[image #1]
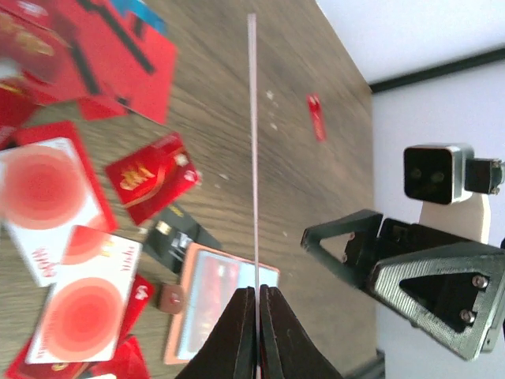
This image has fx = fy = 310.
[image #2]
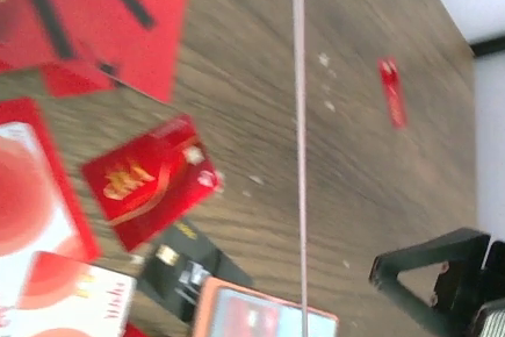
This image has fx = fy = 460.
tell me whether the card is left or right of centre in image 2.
left

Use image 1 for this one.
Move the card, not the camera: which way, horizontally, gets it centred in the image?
right

